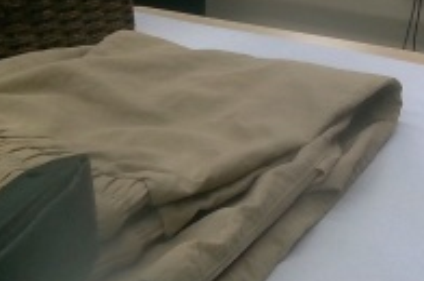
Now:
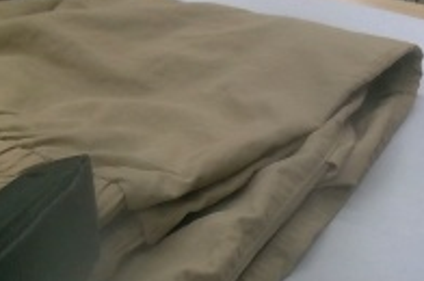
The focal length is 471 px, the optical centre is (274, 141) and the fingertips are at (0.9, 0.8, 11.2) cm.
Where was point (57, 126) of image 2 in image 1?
[90, 146]
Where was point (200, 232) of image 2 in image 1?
[209, 223]
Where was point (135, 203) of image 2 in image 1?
[157, 197]
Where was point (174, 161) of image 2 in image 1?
[188, 169]
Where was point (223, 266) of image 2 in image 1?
[229, 240]
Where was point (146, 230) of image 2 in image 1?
[165, 222]
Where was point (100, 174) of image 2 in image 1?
[128, 175]
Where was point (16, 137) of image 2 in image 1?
[57, 152]
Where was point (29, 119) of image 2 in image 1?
[66, 141]
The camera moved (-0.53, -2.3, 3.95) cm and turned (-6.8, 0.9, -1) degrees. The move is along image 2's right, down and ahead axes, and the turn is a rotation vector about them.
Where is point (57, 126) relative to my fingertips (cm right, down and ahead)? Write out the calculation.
In image 1: (90, 146)
Lens distortion: small
Without the rotation = (90, 146) rotated by (6.8, -0.9, 1) degrees = (81, 86)
Parallax in y = 86 − 126 = -40 px
Pixels from centre = 86 − 141 = -55 px
Depth = (focal length × move down − pixels from centre × move ahead) / parallax = (471 × (-2.3) − (-55) × 3.95) / (-40) = (-1083.3 − (-217.25)) / (-40) = -866.05 / (-40) = 21.7 cm
Right of the camera = (x − centre x) × depth / focal length = (57 − 274) × 21.7 / 471 = -10.0 cm
Down from the camera = (y − centre y) × depth / focal length = (126 − 141) × 21.7 / 471 = -0.7 cm
From the fingertips = (right, down, depth) − fingertips = (-10.0, -0.7, 21.7) − (0.9, 0.8, 11.2) = (-10.9, -1.5, 10.5) cm
Between the fingers? no
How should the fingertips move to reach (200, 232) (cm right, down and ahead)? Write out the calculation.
In image 1: (209, 223)
Lens distortion: small
Without the rotation = (209, 223) rotated by (6.8, -0.9, 1) degrees = (201, 165)
Parallax in y = 165 − 232 = -67 px
Pixels from centre = 165 − 141 = 24 px
Depth = (focal length × move down − pixels from centre × move ahead) / parallax = (471 × (-2.3) − 24 × 3.95) / (-67) = (-1083.3 − 94.8) / (-67) = -1178.1 / (-67) = 17.6 cm
Right of the camera = (x − centre x) × depth / focal length = (200 − 274) × 17.6 / 471 = -2.8 cm
Down from the camera = (y − centre y) × depth / focal length = (232 − 141) × 17.6 / 471 = 3.4 cm
From the fingertips = (right, down, depth) − fingertips = (-2.8, 3.4, 17.6) − (0.9, 0.8, 11.2) = (-3.7, 2.6, 6.4) cm
Between the fingers? no
